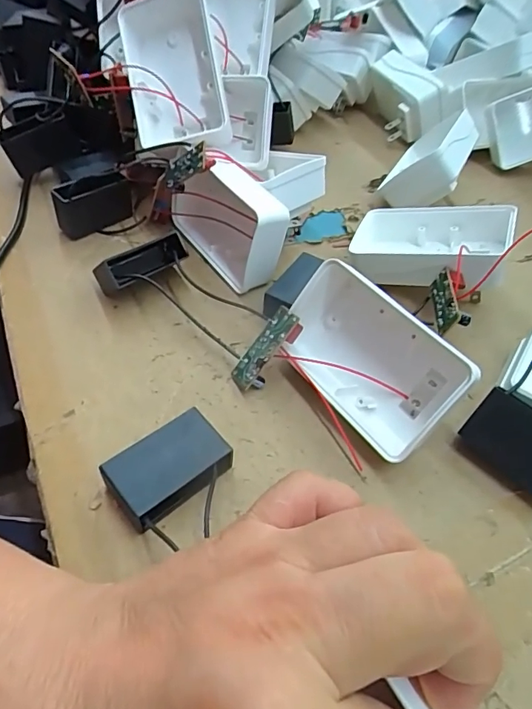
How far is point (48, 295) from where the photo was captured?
277 mm

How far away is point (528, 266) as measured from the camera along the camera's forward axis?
330mm

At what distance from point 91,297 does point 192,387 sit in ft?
0.30

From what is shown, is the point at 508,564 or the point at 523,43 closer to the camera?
the point at 508,564

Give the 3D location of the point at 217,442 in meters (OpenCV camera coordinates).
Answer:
(-0.021, 0.038, 0.202)

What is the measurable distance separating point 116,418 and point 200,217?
0.15 m

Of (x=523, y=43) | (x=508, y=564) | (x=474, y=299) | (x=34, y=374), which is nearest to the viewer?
(x=508, y=564)

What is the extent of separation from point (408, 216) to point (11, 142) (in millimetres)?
274

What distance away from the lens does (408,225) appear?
31.0cm

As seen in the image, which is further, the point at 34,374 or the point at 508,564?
the point at 34,374

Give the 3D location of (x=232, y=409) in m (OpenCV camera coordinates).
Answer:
(-0.017, 0.027, 0.234)

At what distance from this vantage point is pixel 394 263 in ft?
0.91

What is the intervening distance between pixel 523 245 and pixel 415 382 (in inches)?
7.17

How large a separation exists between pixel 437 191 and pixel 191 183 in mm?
175

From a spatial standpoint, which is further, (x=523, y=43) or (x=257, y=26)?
(x=523, y=43)

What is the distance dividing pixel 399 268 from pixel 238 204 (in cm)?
10.2

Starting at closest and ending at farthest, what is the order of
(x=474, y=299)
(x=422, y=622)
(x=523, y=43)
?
(x=422, y=622), (x=474, y=299), (x=523, y=43)

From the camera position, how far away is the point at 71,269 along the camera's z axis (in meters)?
0.29

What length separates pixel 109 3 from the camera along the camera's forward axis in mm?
319

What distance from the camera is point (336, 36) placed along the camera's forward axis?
44.8 centimetres

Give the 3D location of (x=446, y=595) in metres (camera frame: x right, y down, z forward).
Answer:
(0.039, 0.052, 0.101)

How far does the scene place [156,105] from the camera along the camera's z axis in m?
0.30

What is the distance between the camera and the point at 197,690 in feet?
0.31
